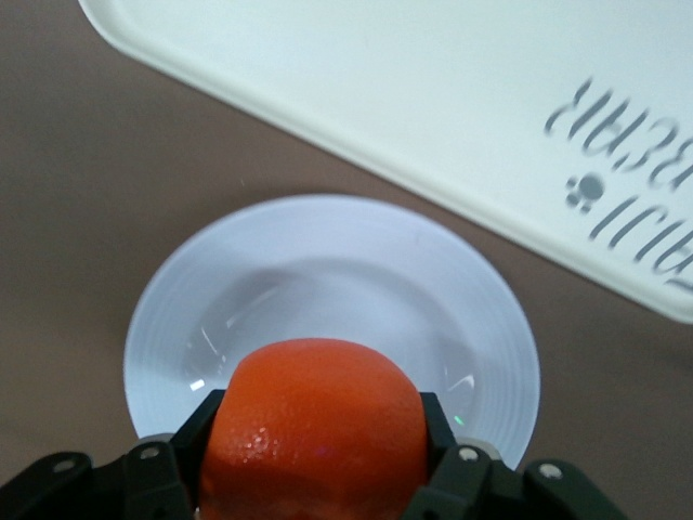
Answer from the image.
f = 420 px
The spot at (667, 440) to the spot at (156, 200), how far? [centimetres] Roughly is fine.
33 cm
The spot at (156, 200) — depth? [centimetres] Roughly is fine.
23 cm
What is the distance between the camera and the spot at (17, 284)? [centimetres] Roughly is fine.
25 cm
